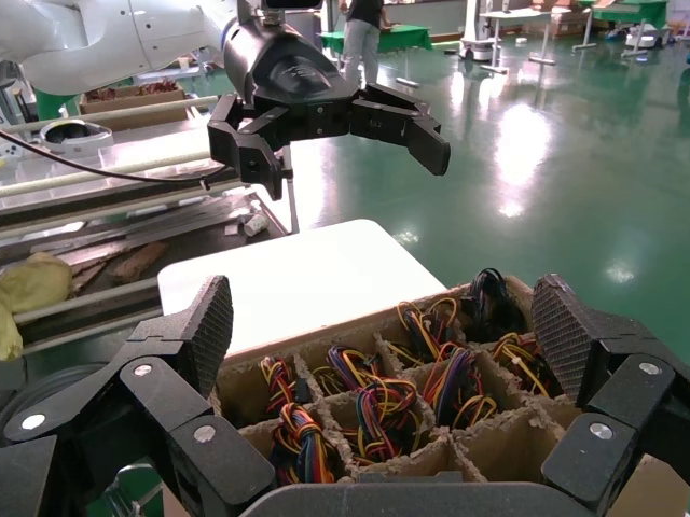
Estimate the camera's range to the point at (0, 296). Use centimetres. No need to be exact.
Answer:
139 centimetres
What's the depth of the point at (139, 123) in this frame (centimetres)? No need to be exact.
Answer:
180 centimetres
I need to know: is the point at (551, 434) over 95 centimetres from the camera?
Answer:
no
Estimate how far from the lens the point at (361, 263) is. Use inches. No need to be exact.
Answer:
44 inches
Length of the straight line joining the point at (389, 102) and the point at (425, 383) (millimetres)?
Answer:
294 millimetres
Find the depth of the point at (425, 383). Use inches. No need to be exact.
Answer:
19 inches
